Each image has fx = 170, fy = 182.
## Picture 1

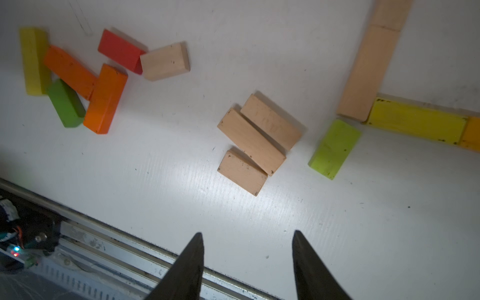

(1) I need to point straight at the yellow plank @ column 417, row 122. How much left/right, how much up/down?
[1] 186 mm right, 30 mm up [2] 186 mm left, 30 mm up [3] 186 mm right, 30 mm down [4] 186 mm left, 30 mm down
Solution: [1] 186 mm right, 30 mm up
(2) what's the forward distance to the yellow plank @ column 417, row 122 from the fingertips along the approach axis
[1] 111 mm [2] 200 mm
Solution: [1] 111 mm
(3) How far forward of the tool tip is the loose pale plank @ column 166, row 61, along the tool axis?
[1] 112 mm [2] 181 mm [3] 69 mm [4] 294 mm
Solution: [2] 181 mm
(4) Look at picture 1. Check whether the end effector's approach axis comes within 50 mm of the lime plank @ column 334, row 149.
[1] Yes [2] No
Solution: [2] No
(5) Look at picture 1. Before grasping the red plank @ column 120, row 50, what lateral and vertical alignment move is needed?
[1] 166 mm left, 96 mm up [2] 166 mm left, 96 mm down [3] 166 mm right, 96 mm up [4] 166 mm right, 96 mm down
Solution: [1] 166 mm left, 96 mm up
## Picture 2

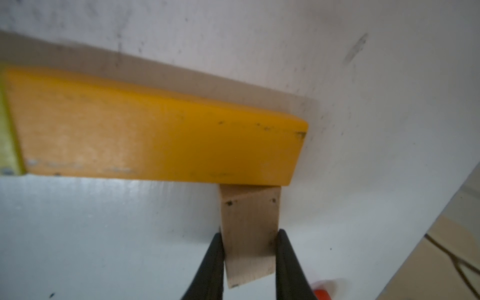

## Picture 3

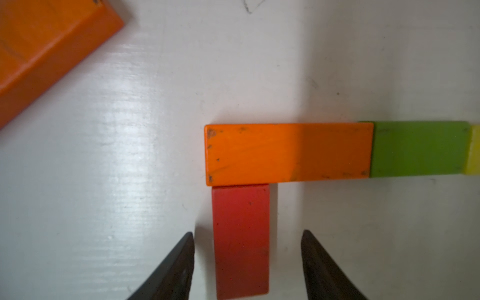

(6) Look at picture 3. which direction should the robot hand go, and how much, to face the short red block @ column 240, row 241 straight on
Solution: 2 mm left, 7 mm up
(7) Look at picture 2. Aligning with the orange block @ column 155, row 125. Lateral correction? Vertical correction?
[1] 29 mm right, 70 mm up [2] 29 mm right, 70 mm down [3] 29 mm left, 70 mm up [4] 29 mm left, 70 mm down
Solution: [3] 29 mm left, 70 mm up
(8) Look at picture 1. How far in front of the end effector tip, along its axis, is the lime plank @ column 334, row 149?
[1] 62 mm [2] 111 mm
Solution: [2] 111 mm
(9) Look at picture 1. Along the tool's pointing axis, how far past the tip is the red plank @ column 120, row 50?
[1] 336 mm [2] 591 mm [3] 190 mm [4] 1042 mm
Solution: [3] 190 mm
